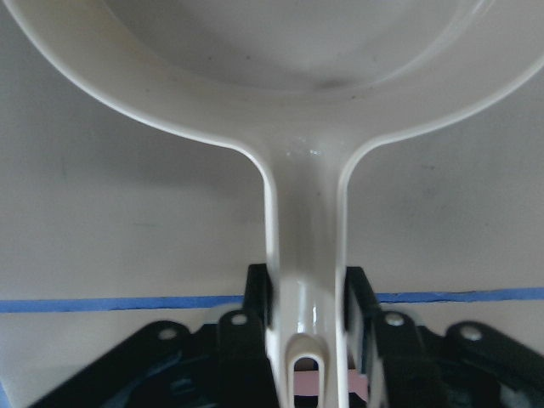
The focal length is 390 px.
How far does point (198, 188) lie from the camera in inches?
8.56

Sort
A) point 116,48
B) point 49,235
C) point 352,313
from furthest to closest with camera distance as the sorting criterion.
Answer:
point 49,235, point 116,48, point 352,313

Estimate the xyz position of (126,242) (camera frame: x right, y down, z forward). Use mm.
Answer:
(-86, 23, 226)

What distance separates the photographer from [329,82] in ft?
0.636

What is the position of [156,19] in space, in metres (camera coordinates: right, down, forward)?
(-0.055, -0.085, 0.181)

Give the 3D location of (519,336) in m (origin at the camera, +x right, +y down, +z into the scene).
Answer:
(0.168, 0.092, 0.270)

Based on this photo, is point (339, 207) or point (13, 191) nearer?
point (339, 207)

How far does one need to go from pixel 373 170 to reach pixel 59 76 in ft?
0.551

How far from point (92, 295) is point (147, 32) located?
154 millimetres

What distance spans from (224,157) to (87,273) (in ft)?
0.353

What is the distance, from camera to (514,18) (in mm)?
153

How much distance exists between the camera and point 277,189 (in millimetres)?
149

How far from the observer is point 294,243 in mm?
151

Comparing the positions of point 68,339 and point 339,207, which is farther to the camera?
point 68,339

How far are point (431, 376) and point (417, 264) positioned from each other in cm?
17.1

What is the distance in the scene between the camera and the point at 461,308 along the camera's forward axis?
25.8cm

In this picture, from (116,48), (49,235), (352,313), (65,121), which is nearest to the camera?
(352,313)

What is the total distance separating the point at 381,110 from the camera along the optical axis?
0.159 m

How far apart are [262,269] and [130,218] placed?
10.6cm

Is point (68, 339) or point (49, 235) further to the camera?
point (68, 339)

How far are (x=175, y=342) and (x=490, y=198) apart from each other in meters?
0.207

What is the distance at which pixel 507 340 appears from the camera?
0.325 ft

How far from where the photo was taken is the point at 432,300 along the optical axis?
0.254m
